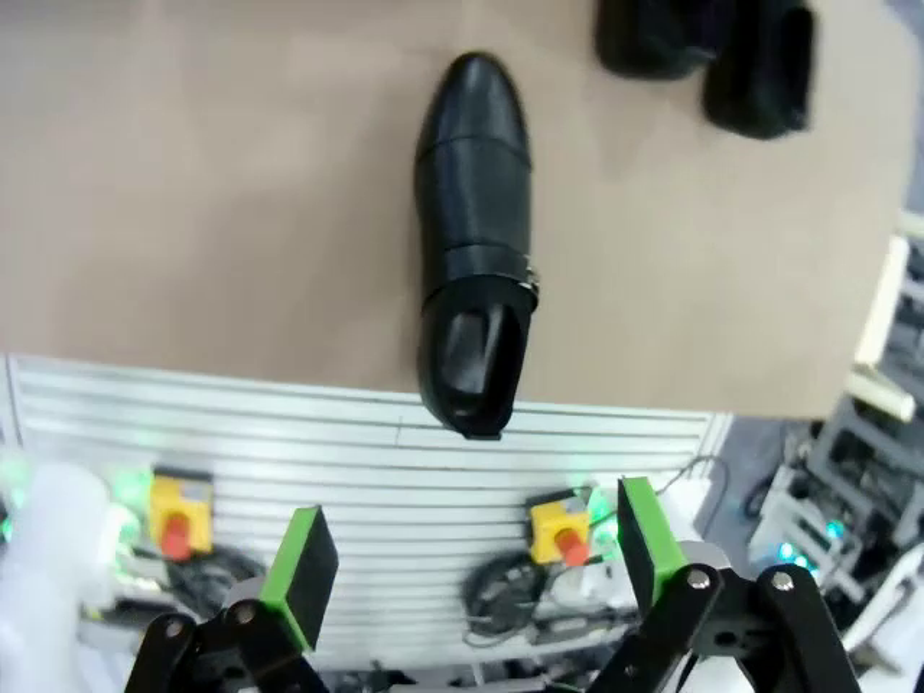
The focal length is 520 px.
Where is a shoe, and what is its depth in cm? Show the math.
Pixel: (472, 166)
Endpoints: (421, 246), (528, 244)
Span in the image = √((528 − 421)² + (246 − 244)²) = 107 px
True span ≈ 7.2 cm
Depth = focal length × true span / span in the image = 520 × 7.2 / 107 = 35.0 cm
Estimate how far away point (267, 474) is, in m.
0.58
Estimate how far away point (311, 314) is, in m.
0.39
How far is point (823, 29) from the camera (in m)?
0.41
